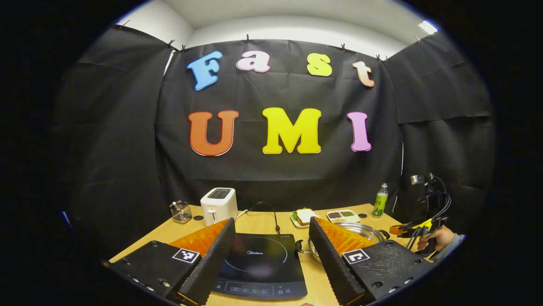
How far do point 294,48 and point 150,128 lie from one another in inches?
46.63

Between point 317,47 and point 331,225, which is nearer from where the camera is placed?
point 331,225

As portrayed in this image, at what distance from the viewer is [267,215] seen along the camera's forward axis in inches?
28.90

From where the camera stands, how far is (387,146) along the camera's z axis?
35.80 inches

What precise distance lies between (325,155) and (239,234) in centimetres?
69.7

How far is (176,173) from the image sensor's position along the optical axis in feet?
2.726

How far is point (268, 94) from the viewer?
86.5 cm

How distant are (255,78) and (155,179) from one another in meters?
0.983

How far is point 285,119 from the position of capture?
2.870ft

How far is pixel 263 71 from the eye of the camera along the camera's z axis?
86.0 centimetres

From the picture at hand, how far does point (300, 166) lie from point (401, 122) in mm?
947

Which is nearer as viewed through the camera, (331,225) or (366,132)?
(331,225)

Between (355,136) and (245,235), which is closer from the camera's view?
(245,235)

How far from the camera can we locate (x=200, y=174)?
2.765 ft

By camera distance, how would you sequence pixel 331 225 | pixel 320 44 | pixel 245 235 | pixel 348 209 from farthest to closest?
1. pixel 320 44
2. pixel 348 209
3. pixel 245 235
4. pixel 331 225

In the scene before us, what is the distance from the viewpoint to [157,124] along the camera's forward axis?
2.566 feet

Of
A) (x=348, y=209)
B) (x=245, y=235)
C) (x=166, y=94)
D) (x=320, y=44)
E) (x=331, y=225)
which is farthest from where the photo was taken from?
(x=320, y=44)

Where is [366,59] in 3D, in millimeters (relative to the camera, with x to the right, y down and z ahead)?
(830, -961, 884)

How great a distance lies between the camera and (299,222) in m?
0.629

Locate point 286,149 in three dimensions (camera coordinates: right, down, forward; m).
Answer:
(0.086, -0.022, 0.884)

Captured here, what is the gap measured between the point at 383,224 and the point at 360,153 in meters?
0.572

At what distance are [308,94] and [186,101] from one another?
798 mm

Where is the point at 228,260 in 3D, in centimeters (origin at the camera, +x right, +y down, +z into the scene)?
(-12.8, 35.0, 31.4)
